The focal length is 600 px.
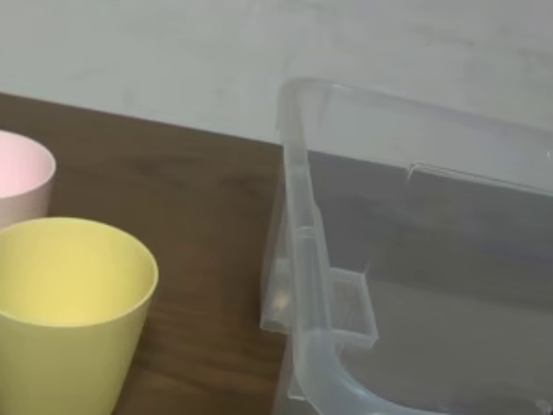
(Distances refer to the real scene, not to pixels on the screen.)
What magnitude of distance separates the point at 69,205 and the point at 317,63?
279 mm

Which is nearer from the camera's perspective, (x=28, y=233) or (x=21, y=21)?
(x=28, y=233)

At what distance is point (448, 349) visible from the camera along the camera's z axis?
39.4cm

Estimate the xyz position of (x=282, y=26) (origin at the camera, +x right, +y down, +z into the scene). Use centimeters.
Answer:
(0.5, -16.8, 56.7)

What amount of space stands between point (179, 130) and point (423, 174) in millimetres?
286

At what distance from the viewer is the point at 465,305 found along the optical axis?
44.3 centimetres

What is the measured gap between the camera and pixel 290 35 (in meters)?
0.572

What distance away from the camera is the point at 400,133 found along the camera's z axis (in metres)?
0.383

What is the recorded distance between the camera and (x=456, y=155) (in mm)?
394

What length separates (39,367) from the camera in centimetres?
23.2

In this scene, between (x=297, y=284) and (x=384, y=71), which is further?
(x=384, y=71)

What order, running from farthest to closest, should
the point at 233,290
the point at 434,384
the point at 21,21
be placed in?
the point at 21,21
the point at 233,290
the point at 434,384

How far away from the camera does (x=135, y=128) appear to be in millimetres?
582

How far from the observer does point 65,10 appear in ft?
1.795

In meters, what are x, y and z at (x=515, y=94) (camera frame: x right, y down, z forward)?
(0.237, -0.112, 0.614)

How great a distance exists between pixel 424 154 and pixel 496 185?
0.057 m

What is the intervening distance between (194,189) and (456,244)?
0.216 m

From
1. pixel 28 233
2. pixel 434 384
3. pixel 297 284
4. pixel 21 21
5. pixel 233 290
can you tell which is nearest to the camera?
pixel 297 284

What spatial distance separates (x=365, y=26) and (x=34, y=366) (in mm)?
449

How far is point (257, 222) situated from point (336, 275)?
8.8 centimetres

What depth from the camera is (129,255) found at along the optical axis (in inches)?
10.76

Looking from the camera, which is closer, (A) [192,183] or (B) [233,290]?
(B) [233,290]

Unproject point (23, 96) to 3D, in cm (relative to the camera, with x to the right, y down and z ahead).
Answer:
(-25.3, -11.0, 58.6)
